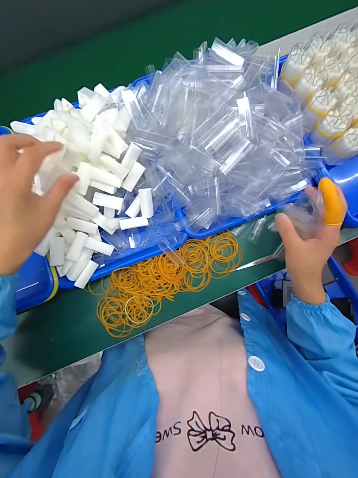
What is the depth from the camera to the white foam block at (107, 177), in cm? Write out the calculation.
Edges: (90, 171), (121, 184)
Physical span across the view ~ 5.1 cm
Apparent span = sqrt((121 - 90)**2 + (184 - 171)**2) = 34 px
Focal length ~ 200 px
Distance from the camera = focal length * physical span / apparent span = 200 * 5.1 / 34 = 30.0 cm
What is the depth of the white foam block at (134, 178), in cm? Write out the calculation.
Edges: (141, 164), (125, 190)
Physical span across the view ~ 4.8 cm
Apparent span = sqrt((141 - 125)**2 + (190 - 164)**2) = 31 px
Distance from the camera = focal length * physical span / apparent span = 200 * 4.8 / 31 = 31.0 cm
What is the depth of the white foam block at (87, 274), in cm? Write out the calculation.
Edges: (94, 262), (77, 287)
Physical span across the view ~ 5.2 cm
Apparent span = sqrt((94 - 77)**2 + (287 - 262)**2) = 30 px
Distance from the camera = focal length * physical span / apparent span = 200 * 5.2 / 30 = 34.7 cm
